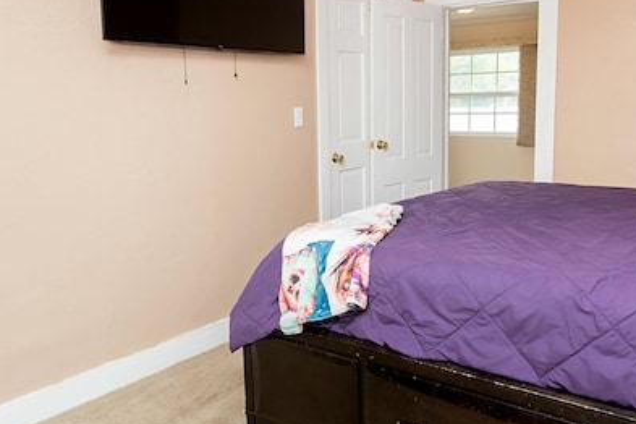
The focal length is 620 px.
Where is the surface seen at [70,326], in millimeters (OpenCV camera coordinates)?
(-1059, 487, 2713)

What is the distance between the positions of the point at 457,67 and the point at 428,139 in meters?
2.97

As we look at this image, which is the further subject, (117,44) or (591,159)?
(591,159)

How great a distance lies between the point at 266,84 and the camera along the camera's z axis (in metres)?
3.46

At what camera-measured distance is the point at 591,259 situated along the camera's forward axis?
1.75 m

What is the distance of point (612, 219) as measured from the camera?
2308 millimetres

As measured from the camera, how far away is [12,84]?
2425mm

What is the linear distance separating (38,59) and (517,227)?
198 centimetres

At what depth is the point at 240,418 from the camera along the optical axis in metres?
2.52

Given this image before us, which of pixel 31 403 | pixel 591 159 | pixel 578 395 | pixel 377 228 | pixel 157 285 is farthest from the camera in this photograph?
pixel 591 159

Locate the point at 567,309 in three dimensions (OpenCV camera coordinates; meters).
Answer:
(0.64, 0.25, 1.57)

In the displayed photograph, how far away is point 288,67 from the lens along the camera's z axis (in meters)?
3.57

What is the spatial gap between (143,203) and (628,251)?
2.08m

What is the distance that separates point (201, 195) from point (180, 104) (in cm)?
47

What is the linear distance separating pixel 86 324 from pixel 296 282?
1.19m

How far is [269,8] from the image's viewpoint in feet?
11.0

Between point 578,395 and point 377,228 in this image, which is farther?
point 377,228

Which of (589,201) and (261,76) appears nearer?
(589,201)

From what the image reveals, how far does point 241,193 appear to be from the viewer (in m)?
3.40

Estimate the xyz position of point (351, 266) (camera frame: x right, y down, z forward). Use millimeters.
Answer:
(111, 173, 1982)

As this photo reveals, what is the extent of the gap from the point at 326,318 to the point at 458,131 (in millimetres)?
5525

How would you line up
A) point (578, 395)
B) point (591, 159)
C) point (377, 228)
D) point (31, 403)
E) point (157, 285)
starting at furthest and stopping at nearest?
point (591, 159)
point (157, 285)
point (31, 403)
point (377, 228)
point (578, 395)

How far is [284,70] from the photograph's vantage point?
3549 millimetres
